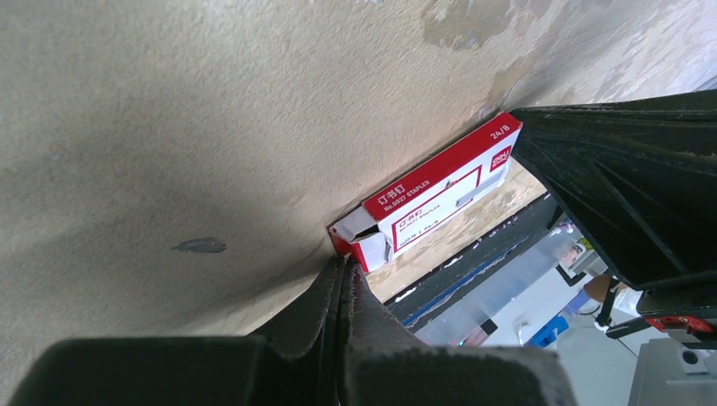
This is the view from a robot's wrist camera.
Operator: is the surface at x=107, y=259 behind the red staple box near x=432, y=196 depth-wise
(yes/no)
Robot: no
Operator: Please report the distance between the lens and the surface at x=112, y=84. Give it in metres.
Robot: 0.056 m
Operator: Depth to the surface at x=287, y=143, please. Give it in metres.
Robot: 0.088 m
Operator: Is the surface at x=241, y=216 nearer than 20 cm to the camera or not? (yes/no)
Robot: yes
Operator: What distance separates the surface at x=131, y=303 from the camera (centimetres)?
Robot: 9.2 cm
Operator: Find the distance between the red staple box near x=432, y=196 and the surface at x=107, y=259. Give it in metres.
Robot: 0.099 m
